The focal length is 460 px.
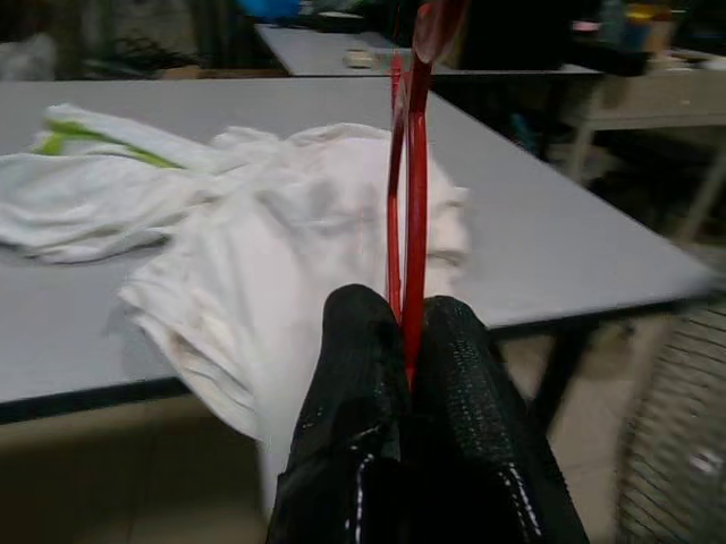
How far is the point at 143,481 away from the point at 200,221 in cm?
74.7

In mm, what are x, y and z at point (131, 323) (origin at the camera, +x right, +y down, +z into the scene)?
(-138, 32, 276)

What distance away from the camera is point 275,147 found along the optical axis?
0.450 m

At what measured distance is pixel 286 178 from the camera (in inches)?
13.24

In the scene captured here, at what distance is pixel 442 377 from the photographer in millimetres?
67

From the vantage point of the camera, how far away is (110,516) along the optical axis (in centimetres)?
81.3

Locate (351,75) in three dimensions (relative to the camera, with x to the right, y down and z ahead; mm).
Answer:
(-18, -376, 879)

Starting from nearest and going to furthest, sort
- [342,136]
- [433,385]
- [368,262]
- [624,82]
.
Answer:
1. [433,385]
2. [368,262]
3. [342,136]
4. [624,82]

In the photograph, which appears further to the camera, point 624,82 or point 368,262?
point 624,82

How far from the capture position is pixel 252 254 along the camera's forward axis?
0.284m

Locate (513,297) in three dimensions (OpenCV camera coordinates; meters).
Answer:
(0.105, 0.019, 0.314)

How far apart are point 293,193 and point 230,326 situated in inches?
4.08

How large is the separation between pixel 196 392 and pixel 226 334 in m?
0.035

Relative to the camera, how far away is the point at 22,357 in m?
0.250

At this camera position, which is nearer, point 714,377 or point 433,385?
point 433,385

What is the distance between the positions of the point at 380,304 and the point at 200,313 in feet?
0.676

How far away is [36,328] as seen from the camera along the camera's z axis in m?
0.270

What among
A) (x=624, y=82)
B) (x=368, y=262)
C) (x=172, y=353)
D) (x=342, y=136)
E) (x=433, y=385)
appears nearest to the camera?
(x=433, y=385)

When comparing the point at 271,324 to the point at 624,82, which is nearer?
the point at 271,324

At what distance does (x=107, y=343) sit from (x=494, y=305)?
0.239 meters

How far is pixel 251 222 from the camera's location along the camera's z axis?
30.6cm

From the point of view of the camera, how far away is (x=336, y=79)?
855mm

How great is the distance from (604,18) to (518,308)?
3.402ft
